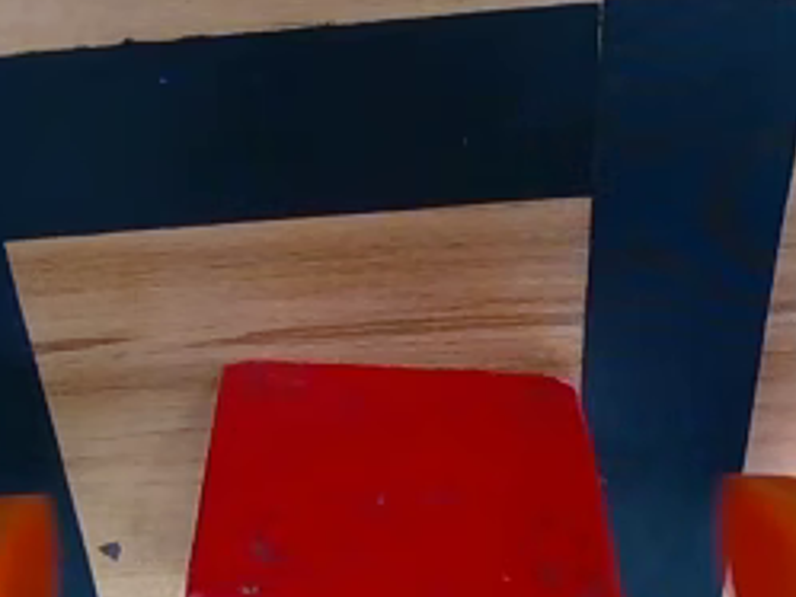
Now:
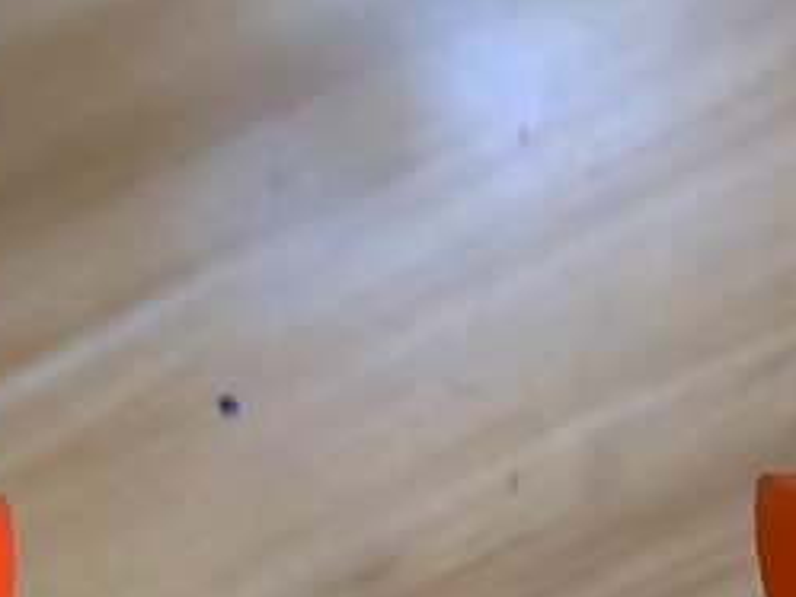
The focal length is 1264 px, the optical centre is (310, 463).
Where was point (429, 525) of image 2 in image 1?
out of view
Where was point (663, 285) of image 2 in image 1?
out of view
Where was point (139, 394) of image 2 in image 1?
out of view
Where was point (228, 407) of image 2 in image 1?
out of view
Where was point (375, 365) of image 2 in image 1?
out of view
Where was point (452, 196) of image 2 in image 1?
out of view
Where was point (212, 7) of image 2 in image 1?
out of view
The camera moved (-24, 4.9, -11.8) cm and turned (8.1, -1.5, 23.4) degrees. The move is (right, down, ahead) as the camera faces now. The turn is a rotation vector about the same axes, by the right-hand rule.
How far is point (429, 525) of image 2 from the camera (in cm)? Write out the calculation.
Match in image 1: out of view, so can't triangulate
Estimated depth: about 24.7 cm
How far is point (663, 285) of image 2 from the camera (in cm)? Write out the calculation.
Match in image 1: out of view, so can't triangulate
Estimated depth: about 23.1 cm
